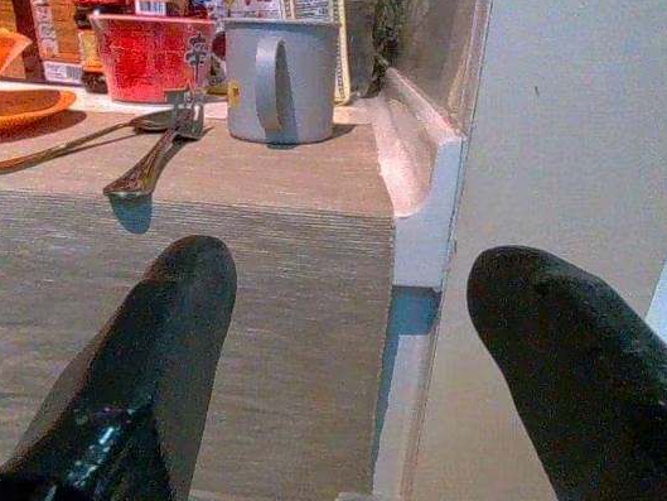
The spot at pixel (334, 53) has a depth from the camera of 35.5 centimeters.
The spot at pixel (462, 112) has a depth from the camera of 22.2 centimeters.
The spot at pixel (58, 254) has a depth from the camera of 24.9 centimeters.
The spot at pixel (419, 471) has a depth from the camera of 29.5 centimeters.
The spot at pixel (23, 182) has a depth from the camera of 24.4 centimeters.
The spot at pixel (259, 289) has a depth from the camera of 24.8 centimeters.
